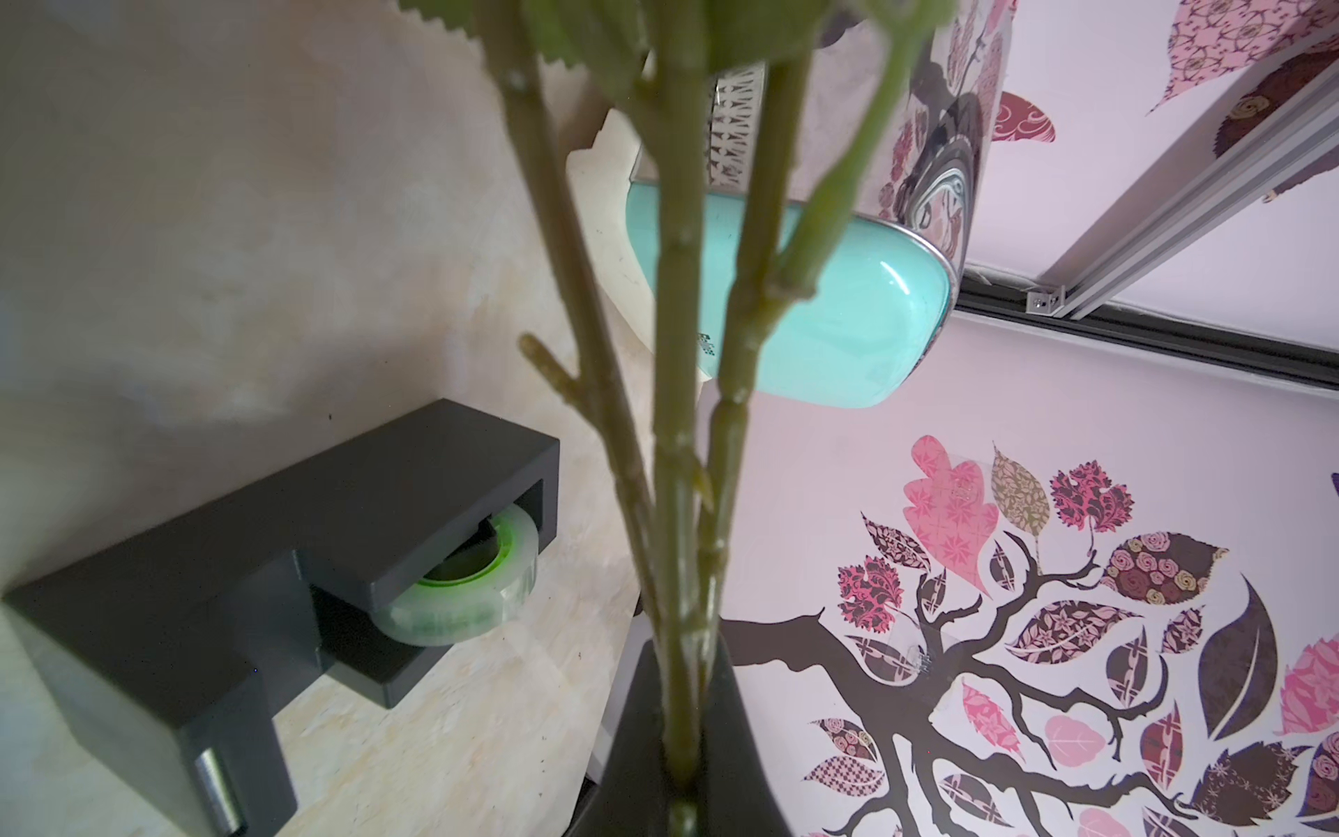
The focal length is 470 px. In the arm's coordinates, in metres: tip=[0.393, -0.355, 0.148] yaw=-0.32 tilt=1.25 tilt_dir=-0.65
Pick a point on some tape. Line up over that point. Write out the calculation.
Tape: at (443, 612)
Going straight down, the gripper lands at: (335, 532)
Gap right in the image ≈ -0.001 m
Gap up in the image ≈ -0.023 m
Image right, in the arm's axes = (cos(yaw), sin(yaw)) = (cos(-0.32), sin(-0.32)) = (0.949, -0.315)
Image up, in the arm's axes = (-sin(yaw), cos(yaw)) = (0.315, 0.949)
Move = gap right × image right + gap up × image up = -0.001 × (0.949, -0.315) + (-0.023) × (0.315, 0.949) = (-0.008, -0.022) m
New position = tip + move = (0.393, -0.355) + (-0.008, -0.022) = (0.385, -0.377) m
Distance to move = √((-0.008)² + (-0.022)²) = 0.023 m
Lined up already (within 0.02 m)? 0.023 ≥ 0.02, so no
